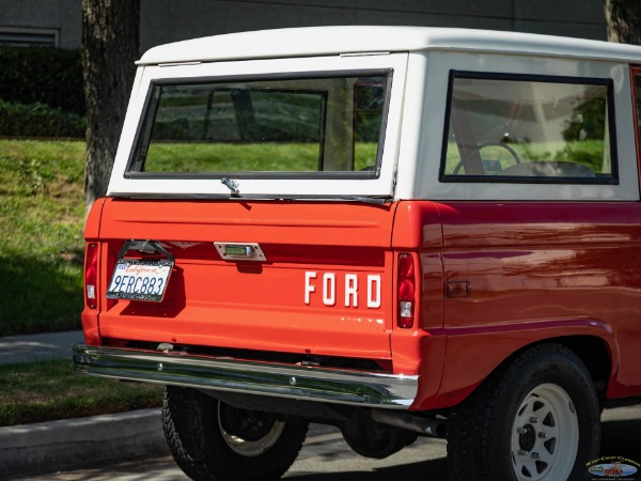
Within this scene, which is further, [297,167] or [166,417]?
[297,167]

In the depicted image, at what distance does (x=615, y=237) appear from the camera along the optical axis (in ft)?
20.2

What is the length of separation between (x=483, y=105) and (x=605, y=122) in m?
0.73

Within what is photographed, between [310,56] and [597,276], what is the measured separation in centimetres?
169

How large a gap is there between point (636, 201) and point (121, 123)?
8.00 meters

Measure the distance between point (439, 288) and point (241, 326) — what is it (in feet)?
3.28

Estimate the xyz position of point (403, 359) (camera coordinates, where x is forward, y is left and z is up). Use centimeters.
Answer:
(534, -34, -49)

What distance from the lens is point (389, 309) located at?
5426 mm

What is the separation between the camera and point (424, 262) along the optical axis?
5344mm

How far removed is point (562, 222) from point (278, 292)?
1346mm

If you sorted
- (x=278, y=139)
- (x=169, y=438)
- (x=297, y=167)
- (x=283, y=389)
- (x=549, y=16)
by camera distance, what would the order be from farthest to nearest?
1. (x=549, y=16)
2. (x=297, y=167)
3. (x=278, y=139)
4. (x=169, y=438)
5. (x=283, y=389)

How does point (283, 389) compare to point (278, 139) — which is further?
point (278, 139)

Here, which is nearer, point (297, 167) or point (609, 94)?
point (609, 94)

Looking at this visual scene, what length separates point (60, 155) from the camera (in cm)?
1526

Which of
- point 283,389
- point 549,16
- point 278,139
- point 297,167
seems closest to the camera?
point 283,389

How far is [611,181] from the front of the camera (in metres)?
6.29

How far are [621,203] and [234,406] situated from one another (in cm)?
213

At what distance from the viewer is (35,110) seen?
656 inches

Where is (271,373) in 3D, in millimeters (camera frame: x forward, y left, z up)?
(5625, 212, -581)

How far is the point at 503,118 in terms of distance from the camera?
20.8 feet

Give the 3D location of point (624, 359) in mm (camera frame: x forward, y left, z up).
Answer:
(6215, -1467, -575)

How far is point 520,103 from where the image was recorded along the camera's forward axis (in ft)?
20.6

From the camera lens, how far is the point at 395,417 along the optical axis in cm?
568
